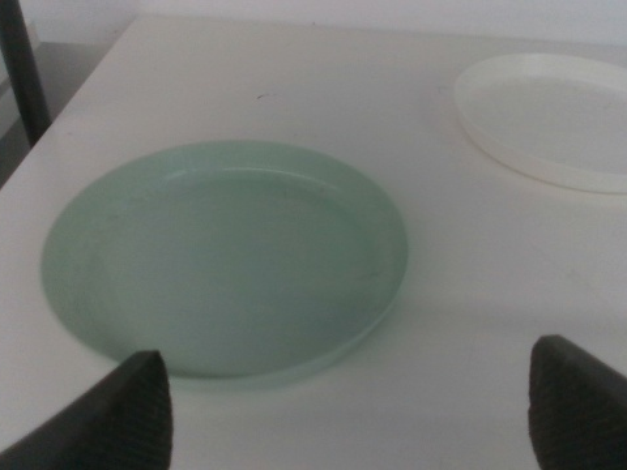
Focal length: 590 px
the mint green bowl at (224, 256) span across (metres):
0.186
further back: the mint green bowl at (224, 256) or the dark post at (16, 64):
dark post
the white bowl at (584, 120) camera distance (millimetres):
467
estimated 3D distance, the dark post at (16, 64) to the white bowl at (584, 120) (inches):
16.1
